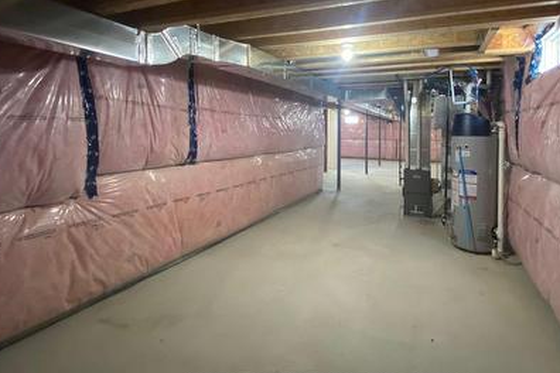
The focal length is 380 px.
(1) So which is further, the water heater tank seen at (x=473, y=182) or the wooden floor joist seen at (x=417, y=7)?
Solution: the water heater tank
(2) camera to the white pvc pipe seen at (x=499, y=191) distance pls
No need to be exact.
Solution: 419 centimeters
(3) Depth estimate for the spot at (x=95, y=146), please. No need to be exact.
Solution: 318 centimeters
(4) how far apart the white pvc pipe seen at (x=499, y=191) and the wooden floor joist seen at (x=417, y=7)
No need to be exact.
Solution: 226 centimeters
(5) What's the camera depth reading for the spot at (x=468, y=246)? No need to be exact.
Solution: 430 centimeters
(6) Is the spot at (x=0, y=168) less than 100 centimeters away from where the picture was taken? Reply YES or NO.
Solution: NO
